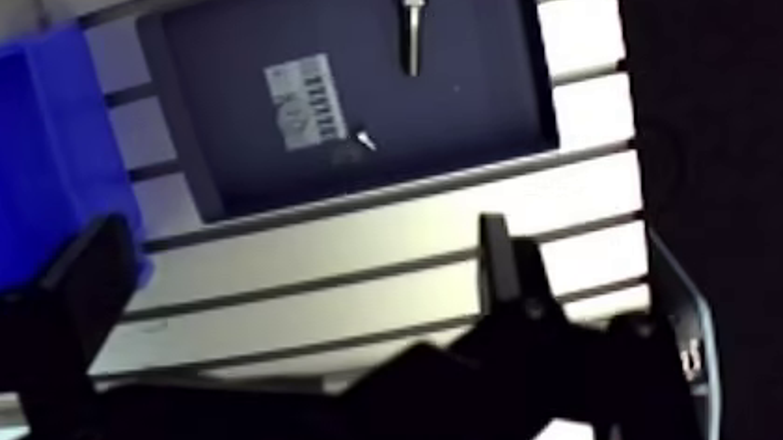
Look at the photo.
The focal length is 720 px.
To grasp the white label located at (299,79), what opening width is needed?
0.035 meters

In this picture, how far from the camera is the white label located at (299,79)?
0.393 meters

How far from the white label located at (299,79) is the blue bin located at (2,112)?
0.200 meters

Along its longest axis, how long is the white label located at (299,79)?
0.050 meters

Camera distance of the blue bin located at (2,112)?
0.397 meters

